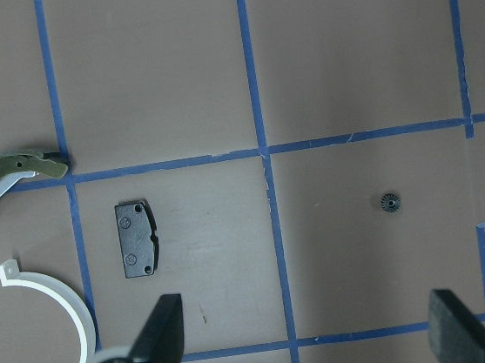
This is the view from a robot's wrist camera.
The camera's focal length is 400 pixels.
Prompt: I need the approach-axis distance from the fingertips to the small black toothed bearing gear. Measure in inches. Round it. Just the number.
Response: 12

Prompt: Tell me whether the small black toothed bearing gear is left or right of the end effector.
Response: right

